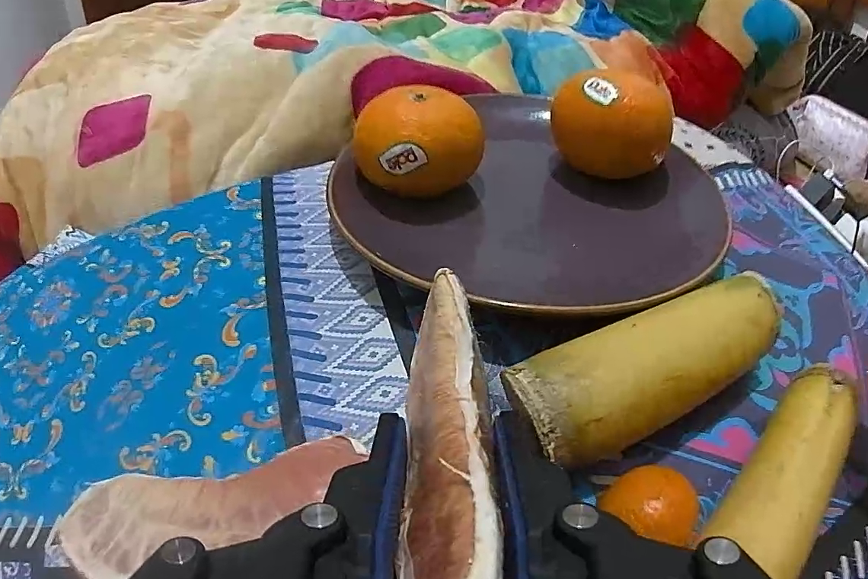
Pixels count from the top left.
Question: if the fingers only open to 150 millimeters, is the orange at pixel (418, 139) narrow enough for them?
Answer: yep

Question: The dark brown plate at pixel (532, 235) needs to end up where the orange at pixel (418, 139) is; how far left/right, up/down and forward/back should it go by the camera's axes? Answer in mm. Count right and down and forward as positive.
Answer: (-50, -39, -15)

